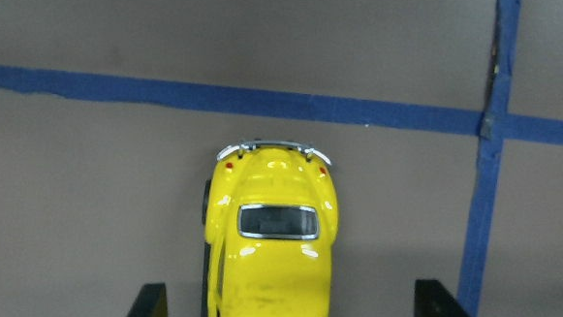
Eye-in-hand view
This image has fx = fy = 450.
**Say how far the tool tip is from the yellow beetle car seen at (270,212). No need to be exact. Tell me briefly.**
The fingertips are 4 cm from the yellow beetle car seen at (270,212).

